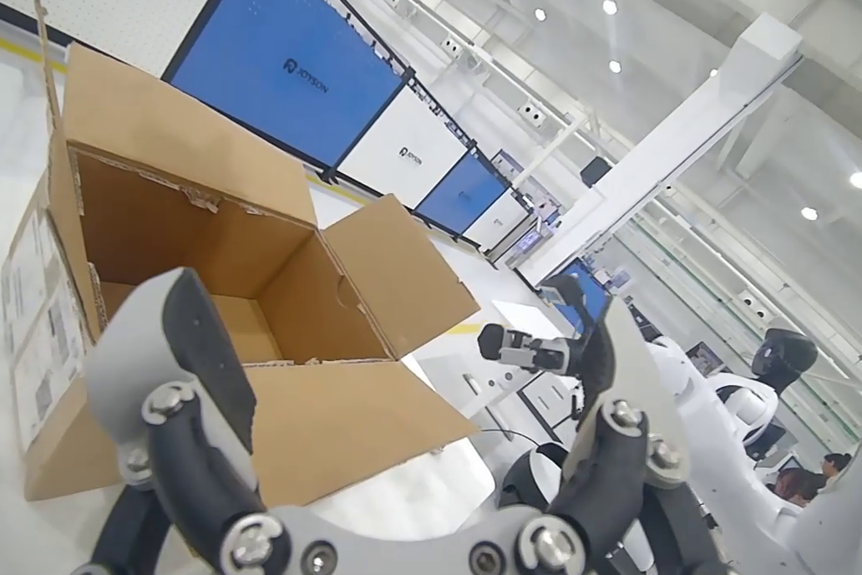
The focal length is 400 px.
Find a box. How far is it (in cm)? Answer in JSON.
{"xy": [150, 183], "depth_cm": 39.0}
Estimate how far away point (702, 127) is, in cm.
456.7
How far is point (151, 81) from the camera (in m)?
0.425
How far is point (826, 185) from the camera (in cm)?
485.3
